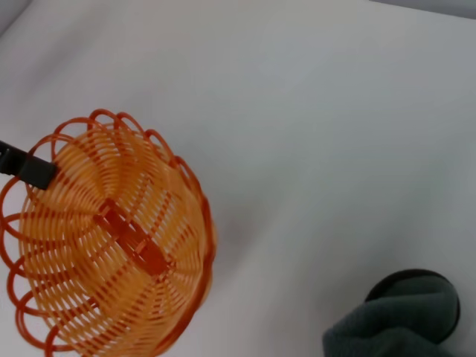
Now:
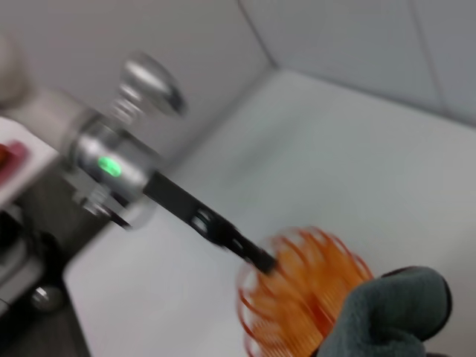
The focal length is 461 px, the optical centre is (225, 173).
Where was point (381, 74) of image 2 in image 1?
out of view
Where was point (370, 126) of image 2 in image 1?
out of view
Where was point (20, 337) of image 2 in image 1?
out of view
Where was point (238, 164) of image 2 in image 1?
[39, 67]
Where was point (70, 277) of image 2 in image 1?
out of view
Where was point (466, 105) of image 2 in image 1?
out of view
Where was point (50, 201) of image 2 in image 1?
out of view
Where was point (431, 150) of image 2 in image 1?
[262, 16]
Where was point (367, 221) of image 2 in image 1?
[200, 109]
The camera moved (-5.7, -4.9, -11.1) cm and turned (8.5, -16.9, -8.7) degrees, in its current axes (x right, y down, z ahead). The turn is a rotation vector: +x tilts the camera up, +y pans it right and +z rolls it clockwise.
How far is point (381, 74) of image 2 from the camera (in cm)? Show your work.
Same point in image 1: out of view, so can't triangulate
Depth ≈ 67.5 cm
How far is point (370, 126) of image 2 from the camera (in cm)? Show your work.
Same point in image 1: out of view, so can't triangulate
Depth ≈ 67.3 cm
